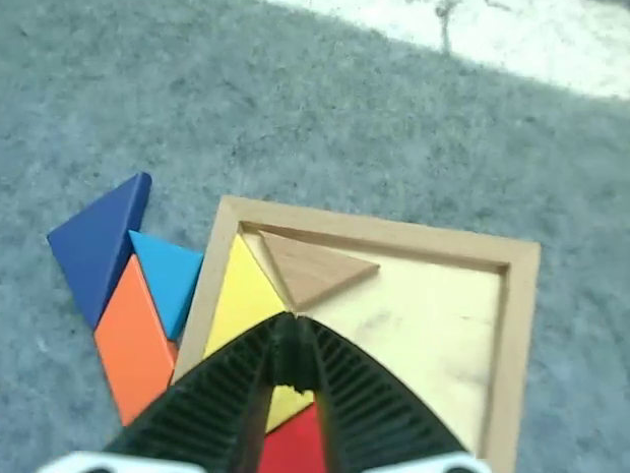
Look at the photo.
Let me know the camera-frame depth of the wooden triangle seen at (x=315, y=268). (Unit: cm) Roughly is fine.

Approximately 17 centimeters.

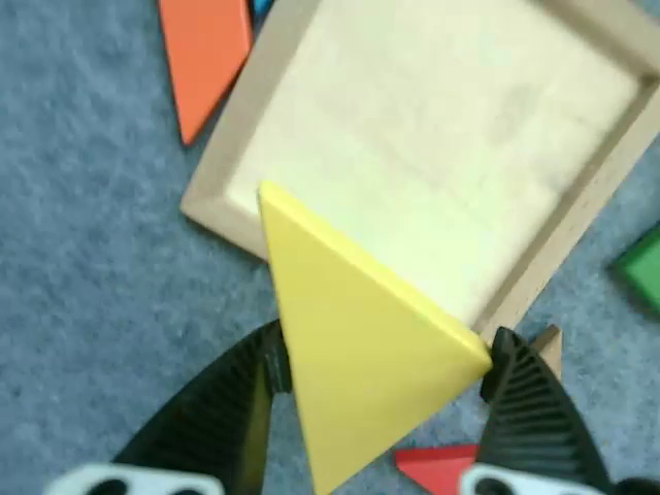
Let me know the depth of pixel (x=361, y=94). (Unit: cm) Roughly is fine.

Approximately 15 centimeters.

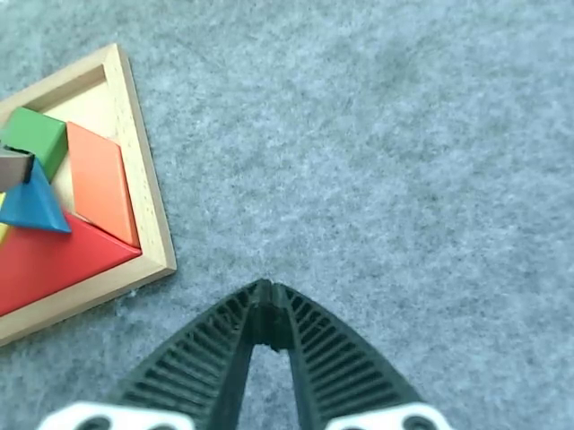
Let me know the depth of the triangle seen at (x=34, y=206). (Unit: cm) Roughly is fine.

Approximately 17 centimeters.

